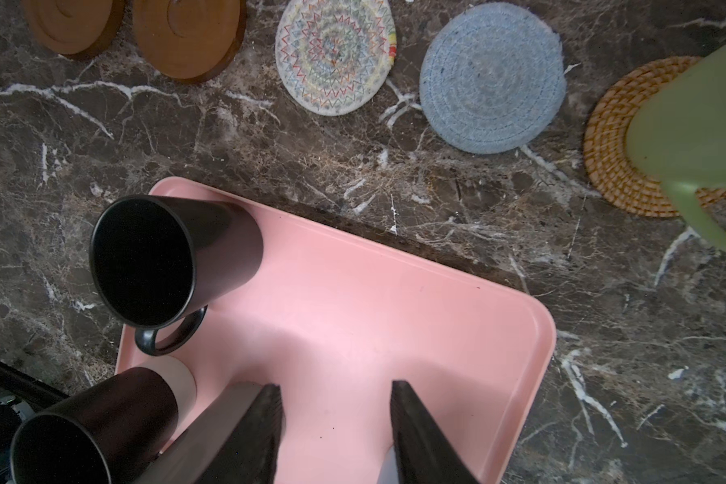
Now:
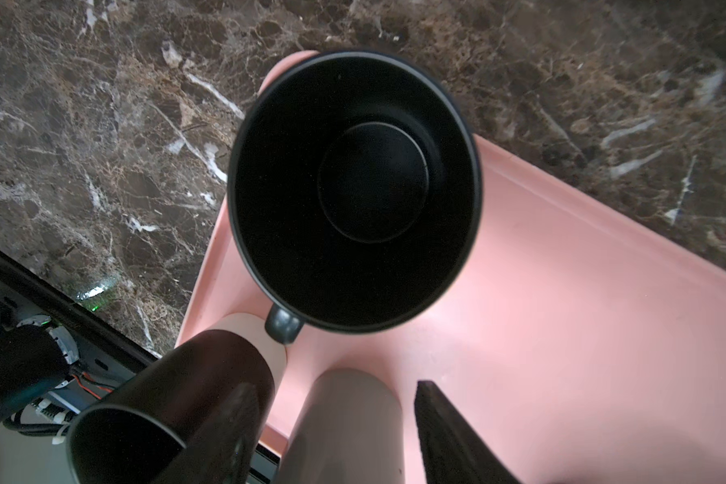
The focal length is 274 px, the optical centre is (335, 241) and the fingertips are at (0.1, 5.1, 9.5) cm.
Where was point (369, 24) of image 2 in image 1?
[206, 155]
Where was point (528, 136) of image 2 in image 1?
[305, 200]
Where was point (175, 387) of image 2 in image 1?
[92, 404]
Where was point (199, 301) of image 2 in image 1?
[126, 356]
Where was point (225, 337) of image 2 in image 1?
[138, 372]
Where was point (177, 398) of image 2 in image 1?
[91, 408]
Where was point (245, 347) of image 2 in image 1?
[152, 378]
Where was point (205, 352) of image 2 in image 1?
[118, 383]
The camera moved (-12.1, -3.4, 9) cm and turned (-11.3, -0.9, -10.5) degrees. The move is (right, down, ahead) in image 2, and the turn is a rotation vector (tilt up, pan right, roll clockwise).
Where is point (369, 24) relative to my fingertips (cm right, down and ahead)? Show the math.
Same point in image 1: (206, 155)
Lens distortion: small
Without the rotation = (206, 155) rotated by (11.3, 0.9, 10.5) degrees = (224, 67)
Disparity in x = 224 − 369 = -145 px
Pixels from centre = 224 − 335 = -111 px
Depth = (focal length × move right − pixels from centre × move ahead) ÷ disparity = (274 × (-12.1) − (-111) × 9) ÷ (-145) = (-3315.4 − (-999)) ÷ (-145) = -2316.4 ÷ (-145) = 16.0 cm
Right of the camera ≈ 2.0 cm
Down from the camera ≈ -11.8 cm
Offset = (right, down, depth) − fingertips = (2.0, -11.8, 16.0) − (0.1, 5.1, 9.5) = (1.9, -16.9, 6.5) cm
Is that point where the fingertips would close? no
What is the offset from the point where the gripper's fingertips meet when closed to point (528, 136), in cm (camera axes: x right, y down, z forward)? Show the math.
Same point in image 1: (305, 200)
Lens distortion: small
Without the rotation = (305, 200) rotated by (11.3, 0.9, 10.5) degrees = (321, 138)
Disparity in x = 321 − 528 = -207 px
Pixels from centre = 321 − 335 = -14 px
Depth = (focal length × move right − pixels from centre × move ahead) ÷ disparity = (274 × (-12.1) − (-14) × 9) ÷ (-207) = (-3315.4 − (-126)) ÷ (-207) = -3189.4 ÷ (-207) = 15.4 cm
Right of the camera ≈ 10.8 cm
Down from the camera ≈ -5.5 cm
Offset = (right, down, depth) − fingertips = (10.8, -5.5, 15.4) − (0.1, 5.1, 9.5) = (10.7, -10.6, 5.9) cm
Is that point where the fingertips would close? no
